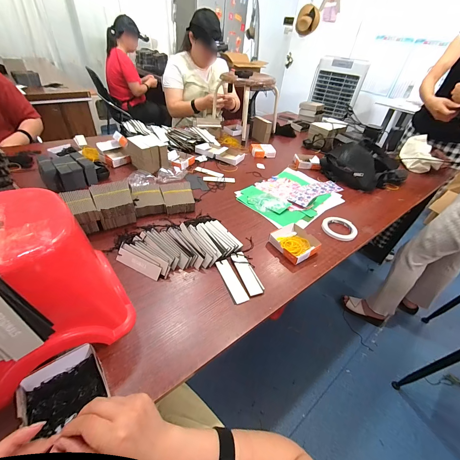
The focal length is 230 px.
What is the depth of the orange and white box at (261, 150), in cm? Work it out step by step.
Edges: (250, 150), (275, 150)
True size ≈ 12.8 cm
Apparent size = 275 - 250 = 25 px
Distance from the camera = focal length · true size / apparent size = 230 · 12.8 / 25 = 117.8 cm
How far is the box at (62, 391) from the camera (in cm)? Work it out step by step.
Edges: (17, 418), (101, 366)
True size ≈ 14.9 cm
Apparent size = √((101 - 17)² + (418 - 366)²) = 99 px
Distance from the camera = focal length · true size / apparent size = 230 · 14.9 / 99 = 34.6 cm
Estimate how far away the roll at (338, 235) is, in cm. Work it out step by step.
Edges: (321, 223), (357, 235)
True size ≈ 12.1 cm
Apparent size = √((357 - 321)² + (235 - 223)²) = 38 px
Distance from the camera = focal length · true size / apparent size = 230 · 12.1 / 38 = 73.2 cm
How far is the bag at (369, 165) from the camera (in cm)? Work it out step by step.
Edges: (325, 153), (403, 182)
True size ≈ 38.0 cm
Apparent size = √((403 - 325)² + (182 - 153)²) = 83 px
Distance from the camera = focal length · true size / apparent size = 230 · 38.0 / 83 = 105.3 cm
